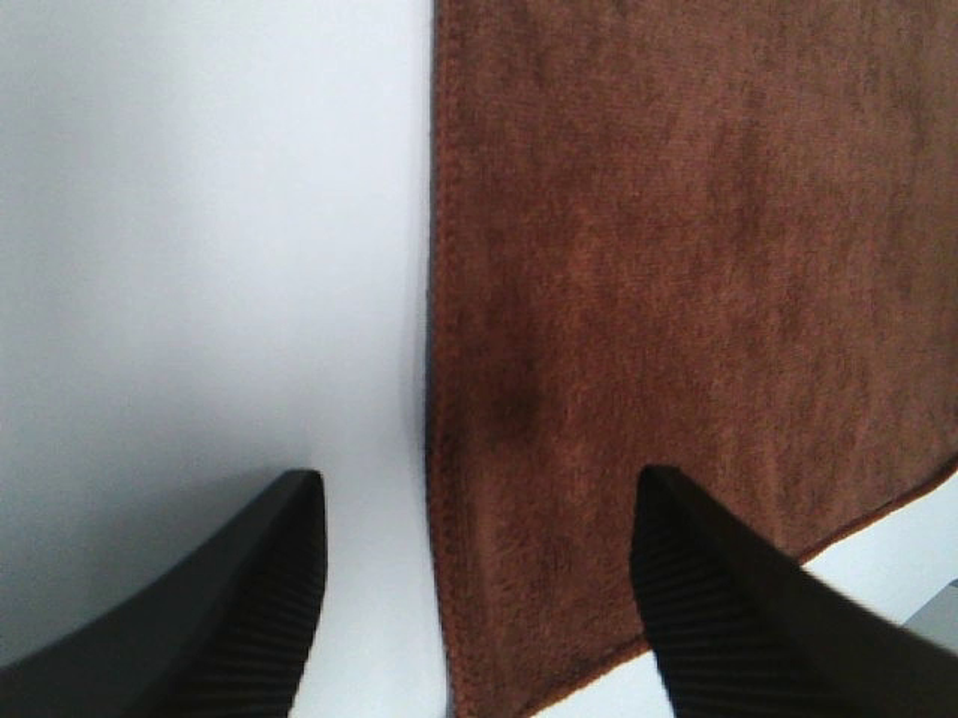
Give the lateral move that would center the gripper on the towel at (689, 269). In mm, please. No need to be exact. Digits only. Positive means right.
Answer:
54
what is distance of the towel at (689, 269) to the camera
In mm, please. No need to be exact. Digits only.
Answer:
185
